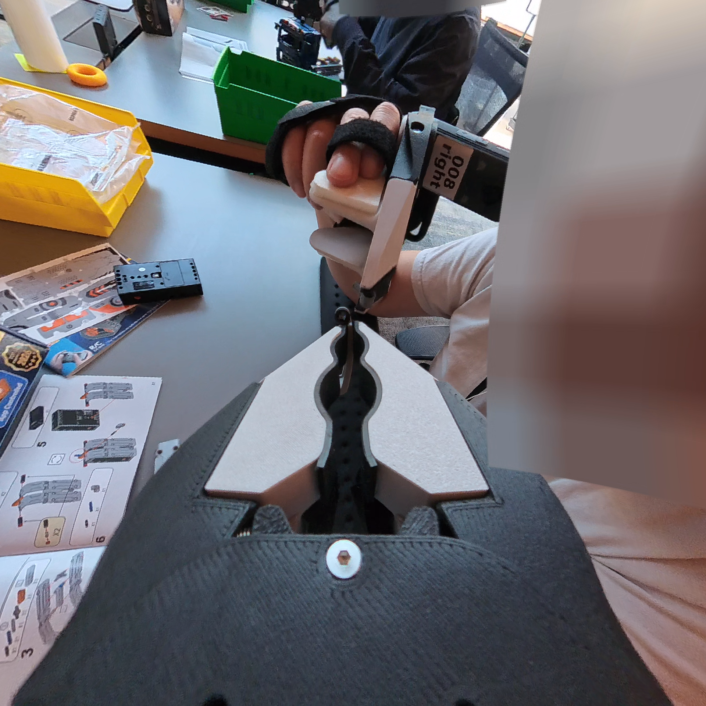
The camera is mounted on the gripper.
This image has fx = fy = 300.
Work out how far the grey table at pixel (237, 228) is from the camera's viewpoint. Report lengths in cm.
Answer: 56.8 centimeters.
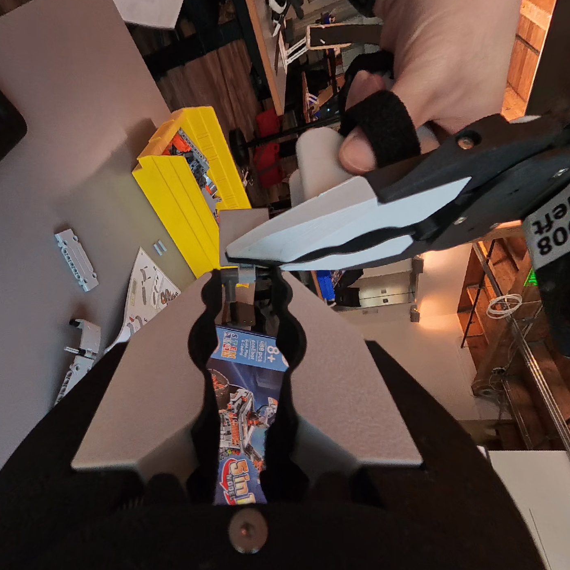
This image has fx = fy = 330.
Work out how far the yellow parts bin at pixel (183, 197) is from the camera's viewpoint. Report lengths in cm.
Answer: 52.6 centimeters.
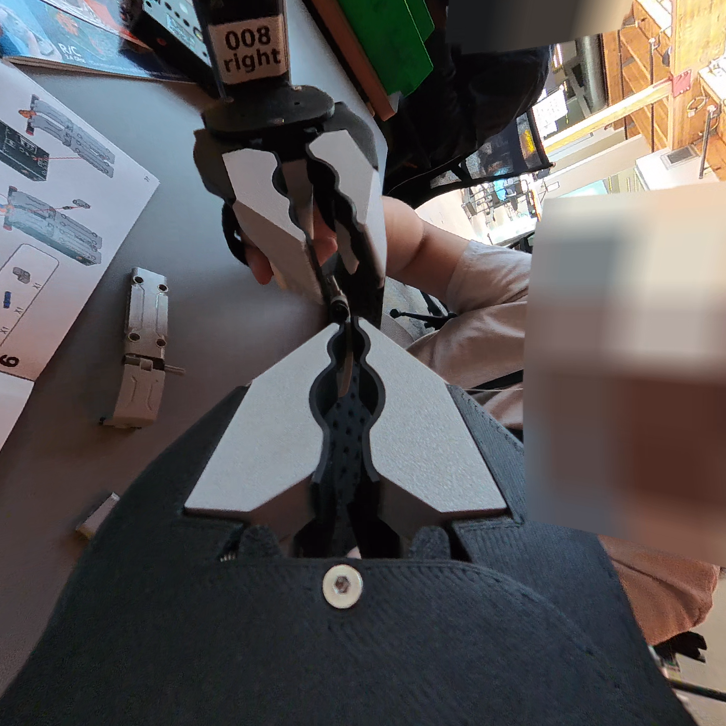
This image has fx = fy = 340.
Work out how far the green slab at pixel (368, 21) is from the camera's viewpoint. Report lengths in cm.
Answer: 60.9 centimeters.
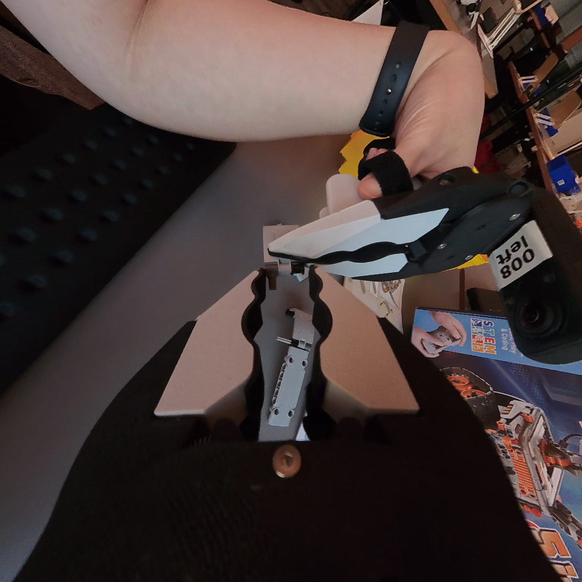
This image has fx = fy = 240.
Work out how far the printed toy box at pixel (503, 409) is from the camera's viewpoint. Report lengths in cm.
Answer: 25.4 centimeters.
